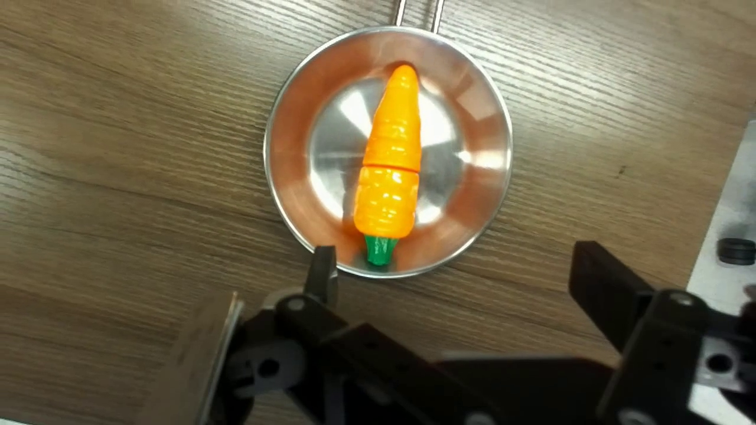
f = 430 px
After applying np.flipud to the image, which would appear higher, the carrot or the handle?
(A) the handle (B) the carrot
Answer: B
Starting a slow upward pan at the bottom of the picture, which would a viewer see before the other: the carrot or the handle?
(A) the carrot (B) the handle
Answer: A
